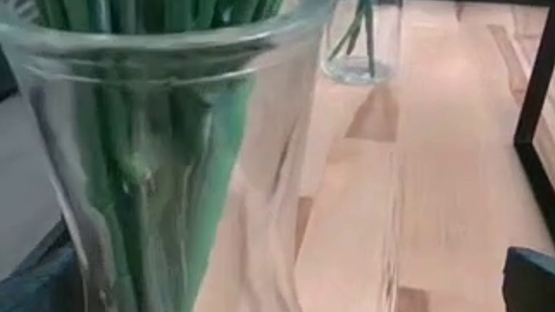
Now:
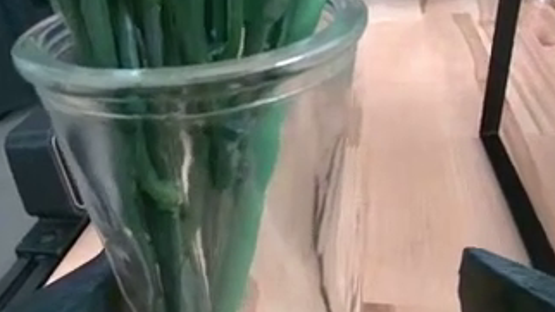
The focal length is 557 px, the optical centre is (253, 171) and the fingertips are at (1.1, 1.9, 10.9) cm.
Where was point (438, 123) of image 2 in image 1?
[472, 127]
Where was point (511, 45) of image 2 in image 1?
[554, 58]
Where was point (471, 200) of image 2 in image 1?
[504, 203]
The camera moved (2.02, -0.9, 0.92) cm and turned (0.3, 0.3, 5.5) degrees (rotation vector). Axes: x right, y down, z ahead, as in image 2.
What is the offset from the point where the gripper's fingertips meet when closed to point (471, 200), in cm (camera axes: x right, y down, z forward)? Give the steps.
In image 1: (504, 203)
Lens distortion: small
With the camera's turn undone = (504, 203) rotated by (-0.3, -0.3, -5.5) degrees = (503, 182)
Shift in x = 503 - 471 = 32 px
Pixels from centre = 503 - 253 = 250 px
Depth = (focal length * move right - pixels from centre * move ahead) / shift = (557 * 2.02 - 250 * 0.92) / 32 = (1125.14 - 230) / 32 = 895.14 / 32 = 28.0 cm
Right of the camera = (x - centre x) * depth / focal length = (471 - 253) * 28.0 / 557 = 11.0 cm
Down from the camera = (y - centre y) * depth / focal length = (200 - 171) * 28.0 / 557 = 1.5 cm
From the fingertips = (right, down, depth) - fingertips = (11.0, 1.5, 28.0) - (1.1, 1.9, 10.9) = (9.9, -0.4, 17.1) cm
Would closing now pinch that exact spot? no
